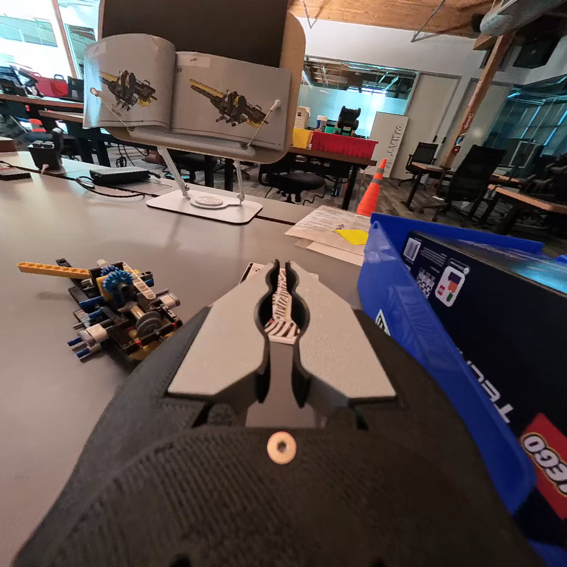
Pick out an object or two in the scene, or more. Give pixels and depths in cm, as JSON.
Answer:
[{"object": "lego model", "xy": [119, 306], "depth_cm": 20.0}]

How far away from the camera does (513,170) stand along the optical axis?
3169 millimetres

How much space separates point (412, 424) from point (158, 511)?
0.056 m

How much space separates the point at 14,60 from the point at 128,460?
23.285 feet

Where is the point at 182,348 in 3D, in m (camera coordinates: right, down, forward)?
(-0.033, 0.021, 0.077)

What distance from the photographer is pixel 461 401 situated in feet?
0.332

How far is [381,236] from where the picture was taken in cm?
24.7

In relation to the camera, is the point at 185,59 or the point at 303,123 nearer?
the point at 185,59

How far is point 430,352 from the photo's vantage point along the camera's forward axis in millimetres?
130

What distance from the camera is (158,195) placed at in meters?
0.566

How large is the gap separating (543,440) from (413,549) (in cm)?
13.0

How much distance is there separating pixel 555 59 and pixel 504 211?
11.902 feet

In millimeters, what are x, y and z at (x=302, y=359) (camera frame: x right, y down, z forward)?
(6, 24, 74)

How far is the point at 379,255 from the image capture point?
24.8cm

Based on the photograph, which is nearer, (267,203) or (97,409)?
(97,409)

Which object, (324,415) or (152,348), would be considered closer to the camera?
(324,415)

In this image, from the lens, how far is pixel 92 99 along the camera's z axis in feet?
1.324

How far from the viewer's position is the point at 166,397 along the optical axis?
6.3 cm
